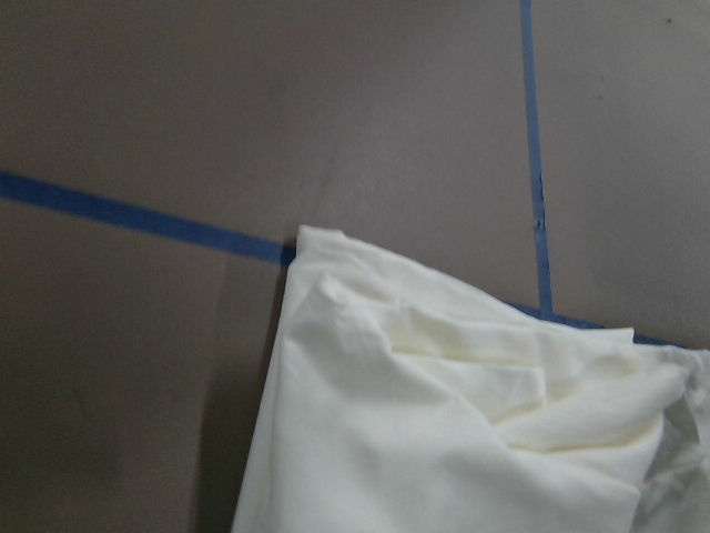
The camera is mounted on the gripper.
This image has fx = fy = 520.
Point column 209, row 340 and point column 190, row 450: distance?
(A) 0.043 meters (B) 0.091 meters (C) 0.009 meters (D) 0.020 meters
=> A
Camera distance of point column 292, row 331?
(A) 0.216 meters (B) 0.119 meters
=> A
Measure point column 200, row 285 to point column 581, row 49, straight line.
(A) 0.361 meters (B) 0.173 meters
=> A
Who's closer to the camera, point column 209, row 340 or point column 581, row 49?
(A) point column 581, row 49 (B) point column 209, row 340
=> B
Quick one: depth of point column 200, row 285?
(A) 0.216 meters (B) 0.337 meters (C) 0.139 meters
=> A
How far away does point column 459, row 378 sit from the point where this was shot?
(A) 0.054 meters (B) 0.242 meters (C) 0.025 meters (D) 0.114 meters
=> B
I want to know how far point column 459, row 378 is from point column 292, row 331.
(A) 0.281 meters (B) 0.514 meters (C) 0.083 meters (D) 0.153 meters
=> C
